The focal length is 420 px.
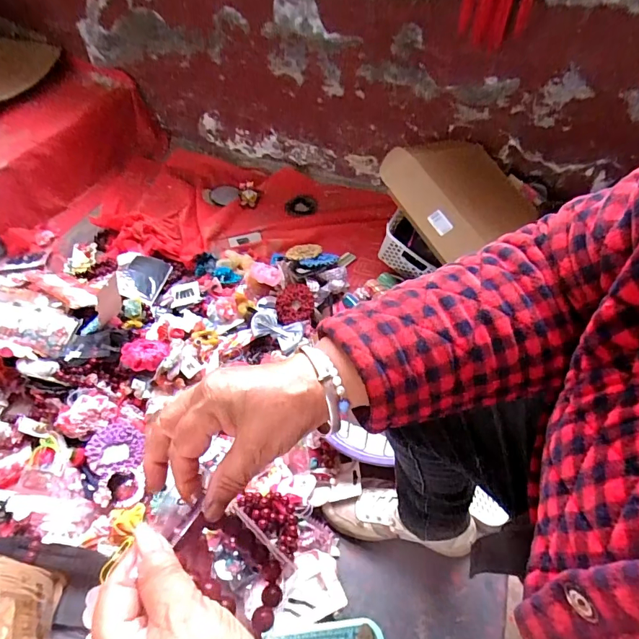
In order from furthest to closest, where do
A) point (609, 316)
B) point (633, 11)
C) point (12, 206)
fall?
point (12, 206)
point (633, 11)
point (609, 316)

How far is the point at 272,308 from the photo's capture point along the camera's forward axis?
100.1 centimetres

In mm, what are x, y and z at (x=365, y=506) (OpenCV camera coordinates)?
(72, 296, 670)

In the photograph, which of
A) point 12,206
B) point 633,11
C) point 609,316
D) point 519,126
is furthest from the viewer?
point 12,206

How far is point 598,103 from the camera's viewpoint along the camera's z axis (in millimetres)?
934

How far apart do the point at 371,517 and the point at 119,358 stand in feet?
1.859

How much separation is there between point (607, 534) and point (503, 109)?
3.581 feet

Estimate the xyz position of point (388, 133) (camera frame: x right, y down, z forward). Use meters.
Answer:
(0.199, -0.539, 1.225)

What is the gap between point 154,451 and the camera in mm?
278

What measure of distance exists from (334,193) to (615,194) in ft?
3.636

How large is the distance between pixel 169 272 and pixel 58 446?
1.615 feet

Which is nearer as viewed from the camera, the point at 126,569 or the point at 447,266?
the point at 126,569

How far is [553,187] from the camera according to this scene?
3.507 ft

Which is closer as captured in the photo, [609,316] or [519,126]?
[609,316]

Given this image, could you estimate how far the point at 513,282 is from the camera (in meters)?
0.300

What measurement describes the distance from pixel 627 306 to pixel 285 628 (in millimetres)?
611

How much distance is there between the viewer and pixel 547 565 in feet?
0.768

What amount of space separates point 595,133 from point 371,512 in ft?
3.190

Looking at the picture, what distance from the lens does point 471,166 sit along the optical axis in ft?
3.601

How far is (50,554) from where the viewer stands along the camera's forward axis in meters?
0.647

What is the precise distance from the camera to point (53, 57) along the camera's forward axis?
153.2 cm

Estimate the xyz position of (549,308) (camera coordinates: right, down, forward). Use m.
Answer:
(0.160, -0.008, 0.295)

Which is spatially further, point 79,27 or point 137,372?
point 79,27
